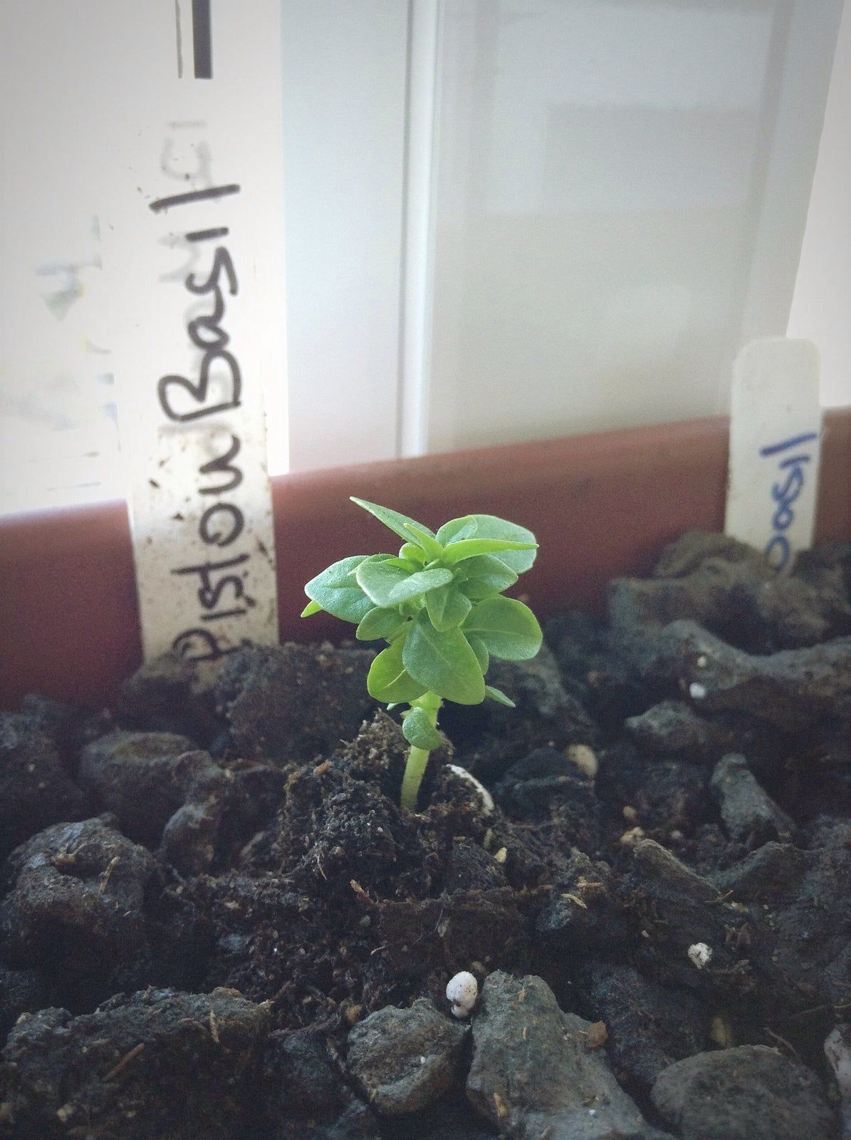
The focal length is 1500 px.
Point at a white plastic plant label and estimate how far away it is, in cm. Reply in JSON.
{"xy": [775, 448], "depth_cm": 26.0}
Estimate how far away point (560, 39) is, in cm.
22.7
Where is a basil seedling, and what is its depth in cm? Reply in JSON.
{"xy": [434, 618], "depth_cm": 17.1}
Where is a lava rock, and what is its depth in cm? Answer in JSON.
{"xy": [293, 699], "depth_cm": 21.0}
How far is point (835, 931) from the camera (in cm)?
18.4
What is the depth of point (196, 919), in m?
0.187
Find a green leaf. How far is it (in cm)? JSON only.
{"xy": [478, 548], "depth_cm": 17.3}
